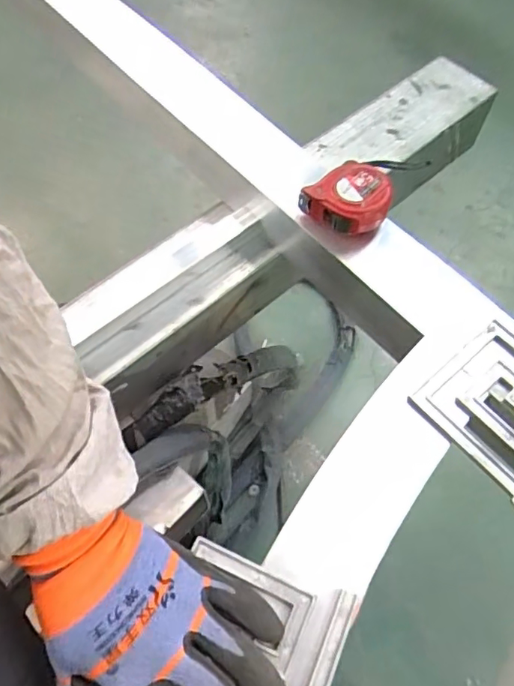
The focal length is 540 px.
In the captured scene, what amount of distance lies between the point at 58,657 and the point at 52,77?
1.337 meters

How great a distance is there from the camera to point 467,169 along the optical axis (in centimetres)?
124.5

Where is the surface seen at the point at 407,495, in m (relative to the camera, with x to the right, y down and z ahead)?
(0.112, 0.114, 0.400)

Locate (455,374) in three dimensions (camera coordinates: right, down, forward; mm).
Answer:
(163, 26, 439)

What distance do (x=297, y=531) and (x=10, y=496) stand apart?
0.193 m

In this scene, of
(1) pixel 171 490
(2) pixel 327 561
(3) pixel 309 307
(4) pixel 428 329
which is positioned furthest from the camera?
(3) pixel 309 307

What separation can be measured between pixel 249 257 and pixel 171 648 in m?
0.394

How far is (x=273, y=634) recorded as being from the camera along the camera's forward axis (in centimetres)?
34.8

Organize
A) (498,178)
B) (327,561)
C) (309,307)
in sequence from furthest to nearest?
(498,178) → (309,307) → (327,561)

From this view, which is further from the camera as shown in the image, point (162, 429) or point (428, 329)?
point (162, 429)

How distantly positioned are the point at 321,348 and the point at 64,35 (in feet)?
2.316

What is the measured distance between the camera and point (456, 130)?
0.710 m

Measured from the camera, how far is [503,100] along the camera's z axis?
5.324 feet

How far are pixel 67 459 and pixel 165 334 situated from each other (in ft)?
0.794

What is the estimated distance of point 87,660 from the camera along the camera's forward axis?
0.315m

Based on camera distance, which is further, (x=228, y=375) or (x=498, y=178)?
(x=498, y=178)

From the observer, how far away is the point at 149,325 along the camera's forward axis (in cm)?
53.9

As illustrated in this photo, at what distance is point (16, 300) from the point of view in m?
0.272

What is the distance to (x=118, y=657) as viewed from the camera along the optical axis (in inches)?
12.27

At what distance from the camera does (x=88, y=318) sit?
1.923 ft

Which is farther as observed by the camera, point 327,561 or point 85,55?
point 85,55

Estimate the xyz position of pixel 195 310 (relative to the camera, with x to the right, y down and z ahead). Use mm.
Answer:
(-62, -33, 543)

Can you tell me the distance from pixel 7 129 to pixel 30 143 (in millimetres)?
115
